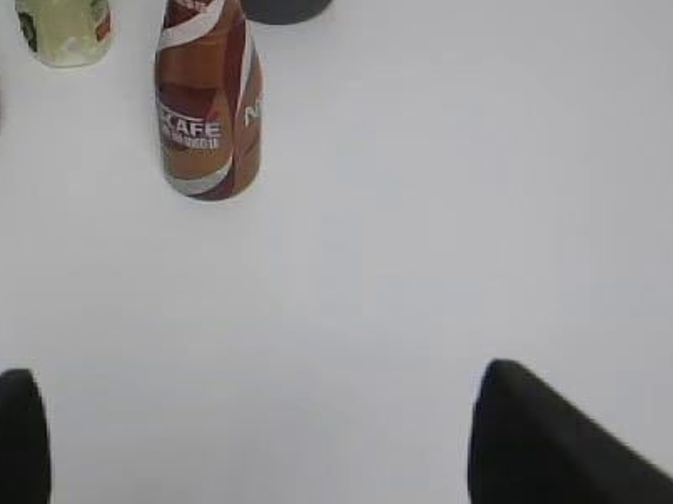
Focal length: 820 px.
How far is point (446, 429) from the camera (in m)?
0.367
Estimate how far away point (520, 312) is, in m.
0.407
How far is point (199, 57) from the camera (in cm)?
38.1
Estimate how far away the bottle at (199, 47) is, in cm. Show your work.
Actual size ≈ 4.5 cm
Opposite edges: (159, 47), (254, 47)
Size in pixels = 254 − 159 = 95 px
Distance from the camera = focal length × actual size ÷ size in pixels = 820 × 4.5 ÷ 95 = 38.8 cm
